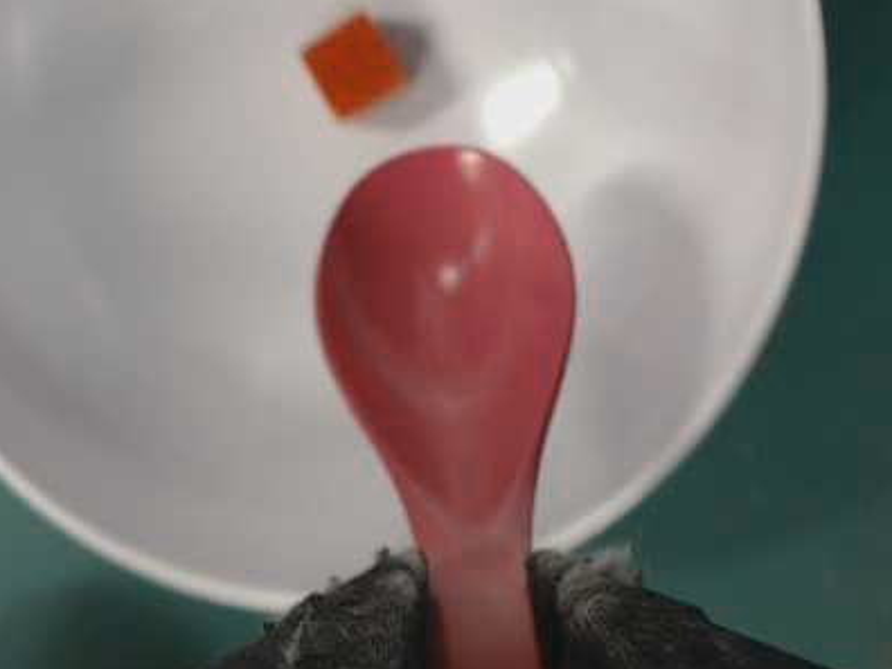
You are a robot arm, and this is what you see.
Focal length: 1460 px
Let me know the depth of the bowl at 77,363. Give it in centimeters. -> 25.7
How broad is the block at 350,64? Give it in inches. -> 0.6
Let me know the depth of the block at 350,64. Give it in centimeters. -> 26.2
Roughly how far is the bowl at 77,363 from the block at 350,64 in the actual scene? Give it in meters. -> 0.072
